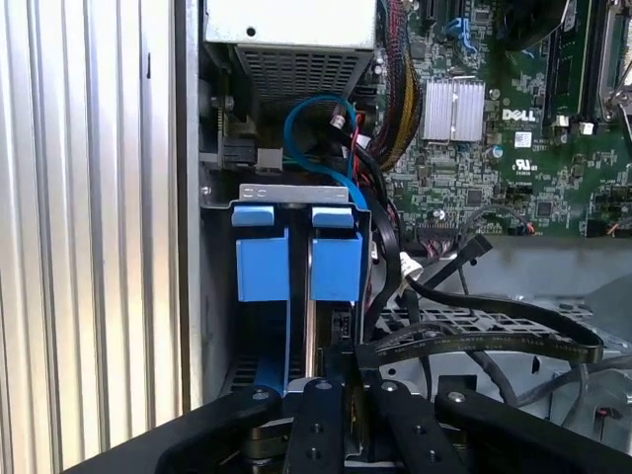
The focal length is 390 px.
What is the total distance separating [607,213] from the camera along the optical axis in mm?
307

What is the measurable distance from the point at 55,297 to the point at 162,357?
0.097 meters

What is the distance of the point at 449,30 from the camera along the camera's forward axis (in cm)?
27.5

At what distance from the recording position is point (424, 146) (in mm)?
290

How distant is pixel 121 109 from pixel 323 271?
233mm

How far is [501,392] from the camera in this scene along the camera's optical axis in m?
0.222

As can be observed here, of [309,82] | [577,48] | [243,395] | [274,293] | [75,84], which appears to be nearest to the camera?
[243,395]

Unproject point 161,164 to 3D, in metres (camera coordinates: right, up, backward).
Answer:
(-0.121, 0.060, -0.304)

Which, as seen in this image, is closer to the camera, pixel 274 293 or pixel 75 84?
pixel 274 293

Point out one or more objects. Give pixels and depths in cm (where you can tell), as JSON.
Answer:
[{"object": "disk", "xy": [337, 265], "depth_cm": 16.1}, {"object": "blue round cable", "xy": [289, 132]}, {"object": "green motherboard", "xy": [513, 118], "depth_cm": 29.2}]

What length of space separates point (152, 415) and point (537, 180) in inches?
14.42

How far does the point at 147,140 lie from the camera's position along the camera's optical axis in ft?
0.987

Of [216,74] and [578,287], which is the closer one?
[216,74]

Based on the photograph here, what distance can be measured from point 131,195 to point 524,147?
12.05 inches

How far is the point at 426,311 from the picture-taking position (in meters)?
0.302

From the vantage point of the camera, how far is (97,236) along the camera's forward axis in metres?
0.305

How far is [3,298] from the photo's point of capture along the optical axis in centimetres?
30.6

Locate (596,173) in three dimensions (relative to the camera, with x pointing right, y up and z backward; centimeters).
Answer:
(22.0, 5.3, -30.3)
